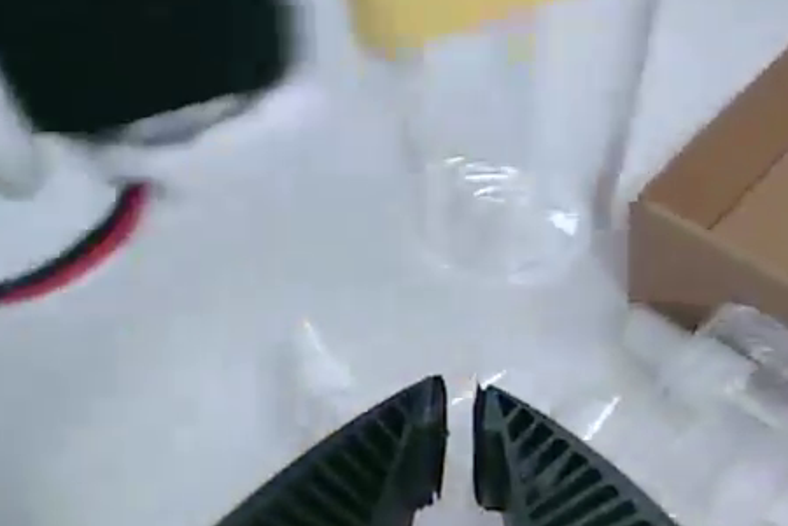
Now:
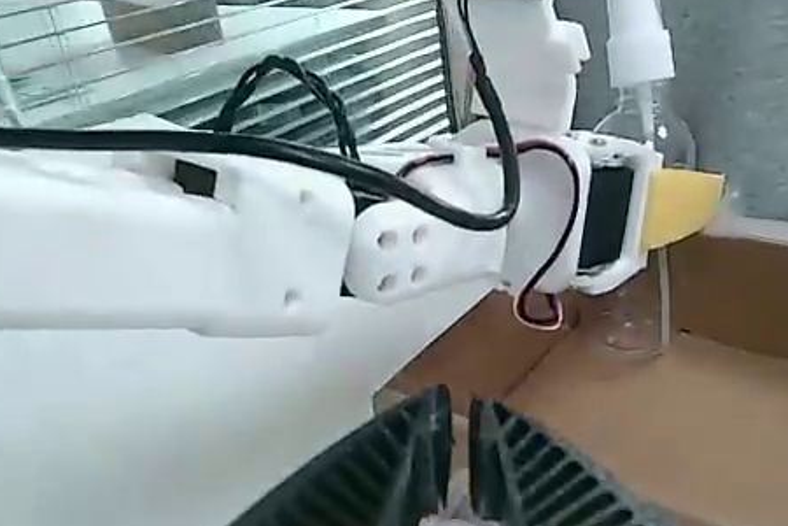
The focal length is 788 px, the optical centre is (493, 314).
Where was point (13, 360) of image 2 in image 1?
[280, 127]
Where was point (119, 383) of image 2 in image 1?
[381, 162]
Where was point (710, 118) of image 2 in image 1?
out of view
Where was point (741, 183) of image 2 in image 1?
out of view
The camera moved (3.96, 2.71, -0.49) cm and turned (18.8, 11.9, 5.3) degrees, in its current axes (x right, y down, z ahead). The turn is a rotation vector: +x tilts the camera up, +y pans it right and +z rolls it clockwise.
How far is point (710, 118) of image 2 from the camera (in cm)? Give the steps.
In image 1: out of view, so can't triangulate
Estimated depth ≈ 49.7 cm
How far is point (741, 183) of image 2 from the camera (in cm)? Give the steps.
In image 1: out of view, so can't triangulate
Estimated depth ≈ 50.1 cm
